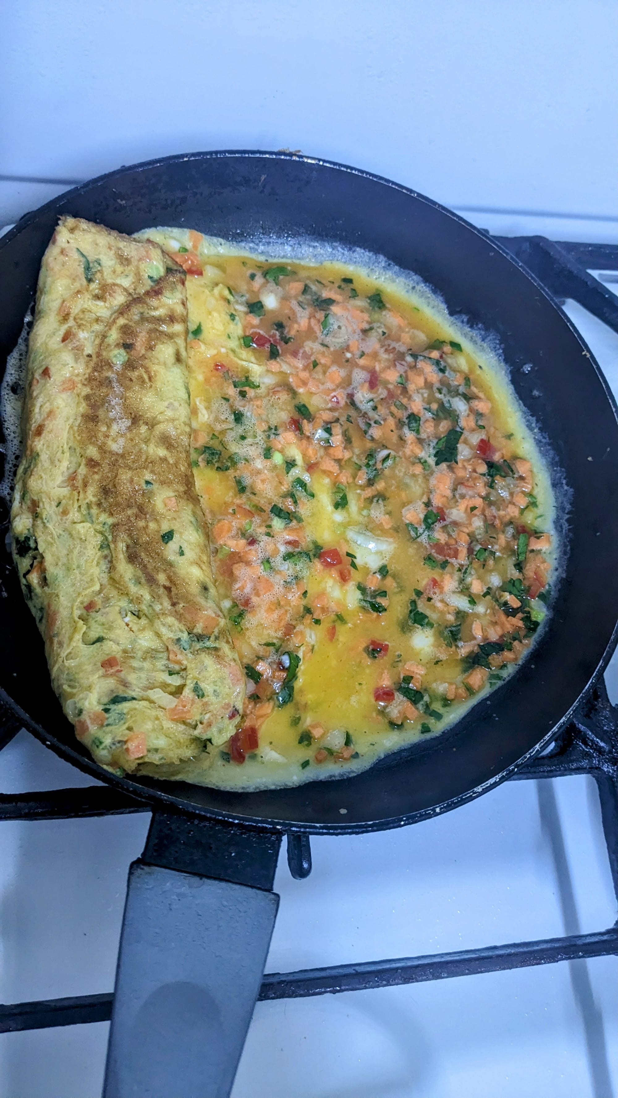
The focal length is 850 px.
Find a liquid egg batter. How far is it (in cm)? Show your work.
Location: (356, 511)
Edge pixels: (308, 265), (396, 748)
Size in pixels = sqrt((396 - 308)^2 + (748 - 265)^2) = 491 px
Actual size: about 18.8 cm
Distance = focal length * actual size / size in pixels = 850 * 18.8 / 491 = 32.5 cm
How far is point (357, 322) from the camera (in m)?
0.352
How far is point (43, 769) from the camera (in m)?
0.278
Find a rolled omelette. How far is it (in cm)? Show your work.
Location: (121, 512)
Edge pixels: (86, 222), (156, 775)
Size in pixels = sqrt((156 - 86)^2 + (775 - 222)^2) = 557 px
Actual size: about 17.2 cm
Distance = focal length * actual size / size in pixels = 850 * 17.2 / 557 = 26.2 cm
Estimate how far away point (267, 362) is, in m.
0.329
